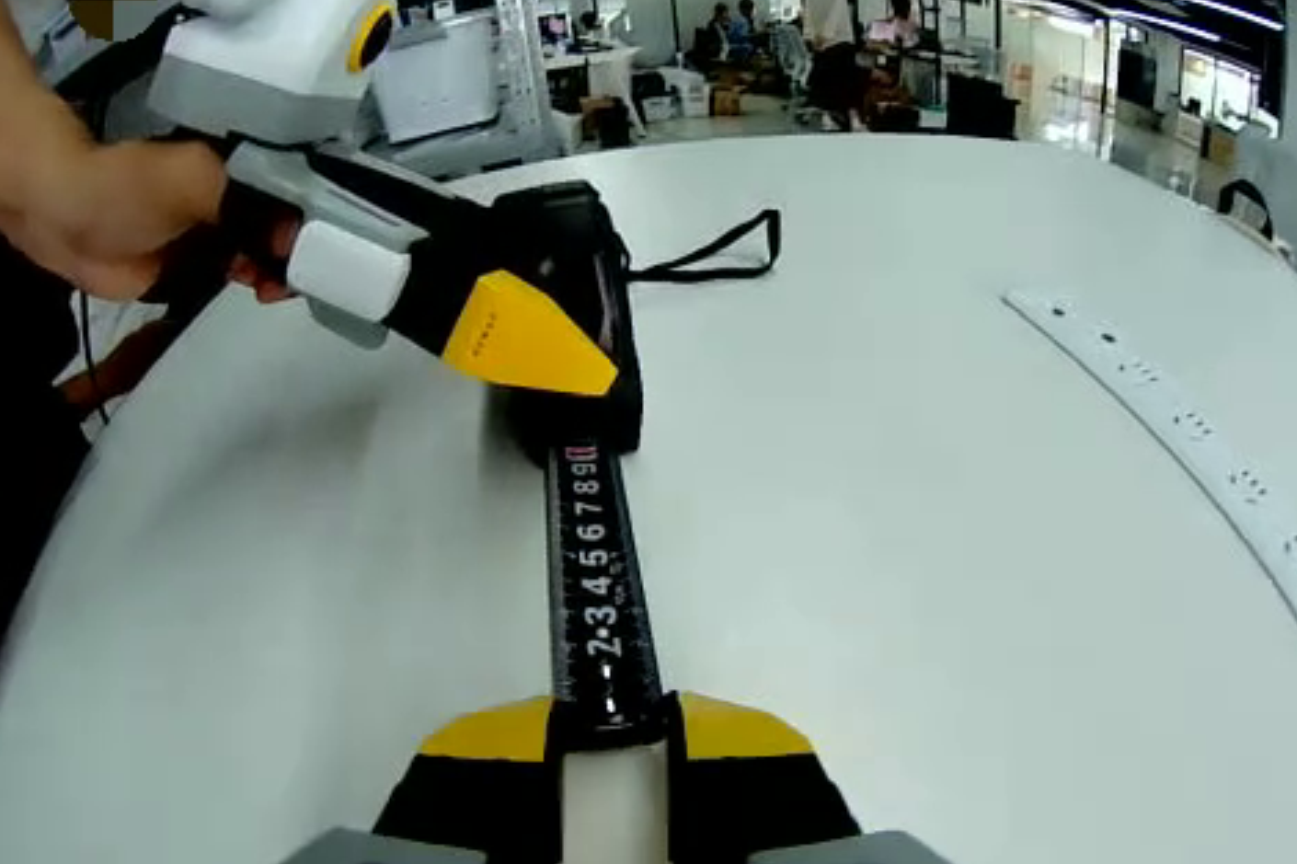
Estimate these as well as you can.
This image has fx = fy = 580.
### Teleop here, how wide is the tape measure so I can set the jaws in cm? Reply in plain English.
The tape measure is approximately 2.2cm in width.

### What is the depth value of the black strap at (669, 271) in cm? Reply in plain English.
Measured from the camera, the black strap at (669, 271) is 31.2cm away.

